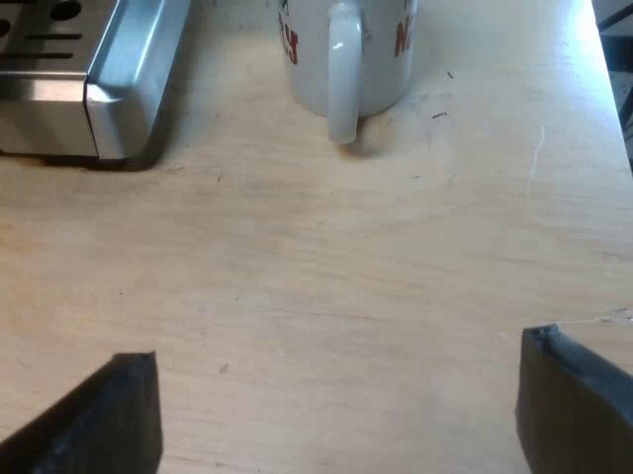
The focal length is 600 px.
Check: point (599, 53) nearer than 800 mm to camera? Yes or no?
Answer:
yes
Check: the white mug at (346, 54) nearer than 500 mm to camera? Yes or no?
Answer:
yes
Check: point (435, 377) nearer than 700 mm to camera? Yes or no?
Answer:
yes
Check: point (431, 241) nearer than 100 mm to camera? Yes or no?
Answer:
no
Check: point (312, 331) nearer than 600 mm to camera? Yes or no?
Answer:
yes
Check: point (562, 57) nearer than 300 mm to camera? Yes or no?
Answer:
no
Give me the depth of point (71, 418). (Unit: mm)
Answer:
Looking through the camera, point (71, 418) is about 80 mm away.
